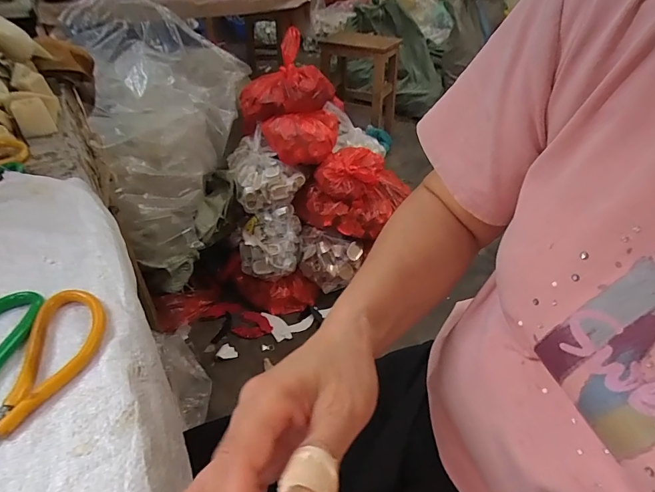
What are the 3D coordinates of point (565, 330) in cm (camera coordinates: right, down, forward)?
(11.7, 4.1, 19.1)

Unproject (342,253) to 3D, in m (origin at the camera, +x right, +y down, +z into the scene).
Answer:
(0.045, 0.020, 1.141)

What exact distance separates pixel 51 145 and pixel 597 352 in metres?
0.61

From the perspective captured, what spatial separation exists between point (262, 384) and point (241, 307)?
1067mm

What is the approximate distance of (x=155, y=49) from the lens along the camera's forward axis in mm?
957

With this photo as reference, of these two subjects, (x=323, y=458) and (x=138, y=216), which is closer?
(x=323, y=458)

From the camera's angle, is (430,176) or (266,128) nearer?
(430,176)

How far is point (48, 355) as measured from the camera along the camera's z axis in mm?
279

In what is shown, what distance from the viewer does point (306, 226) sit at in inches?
46.69

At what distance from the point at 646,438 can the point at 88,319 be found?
0.35 meters

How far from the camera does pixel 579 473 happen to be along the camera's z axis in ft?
0.63

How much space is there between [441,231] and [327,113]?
971 millimetres

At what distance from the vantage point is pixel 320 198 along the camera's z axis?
114.7 centimetres

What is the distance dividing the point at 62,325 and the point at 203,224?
796 mm

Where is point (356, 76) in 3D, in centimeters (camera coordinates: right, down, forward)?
(18.9, -111.5, 256.4)

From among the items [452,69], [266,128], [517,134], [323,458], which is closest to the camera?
[323,458]

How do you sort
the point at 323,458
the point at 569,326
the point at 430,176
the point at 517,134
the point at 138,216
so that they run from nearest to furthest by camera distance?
the point at 323,458 < the point at 569,326 < the point at 517,134 < the point at 430,176 < the point at 138,216

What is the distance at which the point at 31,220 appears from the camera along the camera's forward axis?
373mm

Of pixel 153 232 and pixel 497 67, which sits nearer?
pixel 497 67

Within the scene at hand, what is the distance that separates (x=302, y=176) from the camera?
1158mm

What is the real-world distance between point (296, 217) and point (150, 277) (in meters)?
0.44

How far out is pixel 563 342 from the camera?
0.19 m

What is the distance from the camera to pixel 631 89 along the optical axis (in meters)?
0.18
